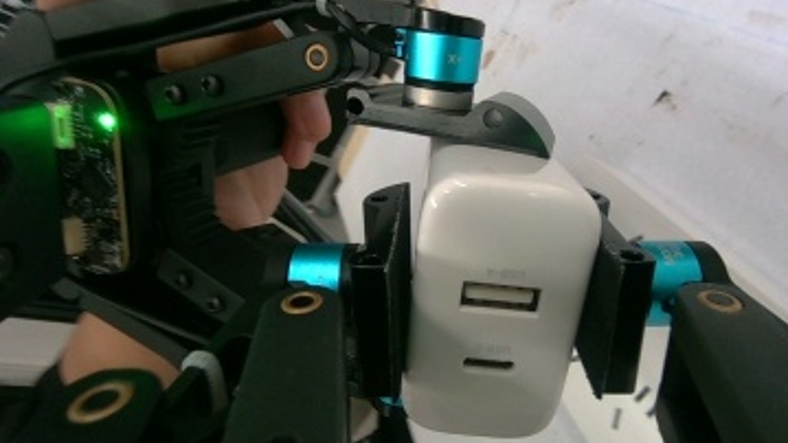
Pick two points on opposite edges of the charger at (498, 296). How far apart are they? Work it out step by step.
Physical size ≈ 2.9 cm
Endpoints: (412, 278), (578, 314)
Size in the image = √((578 - 412)² + (314 - 278)²) = 170 px
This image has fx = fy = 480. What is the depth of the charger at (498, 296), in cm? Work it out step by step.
Distance = focal length · physical size / size in the image = 480 · 2.9 / 170 = 8.2 cm
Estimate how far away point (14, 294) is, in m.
0.11
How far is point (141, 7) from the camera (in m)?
0.10
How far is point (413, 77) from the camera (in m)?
0.10
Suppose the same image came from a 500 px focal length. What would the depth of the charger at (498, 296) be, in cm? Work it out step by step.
Distance = focal length · physical size / size in the image = 500 · 2.9 / 170 = 8.5 cm
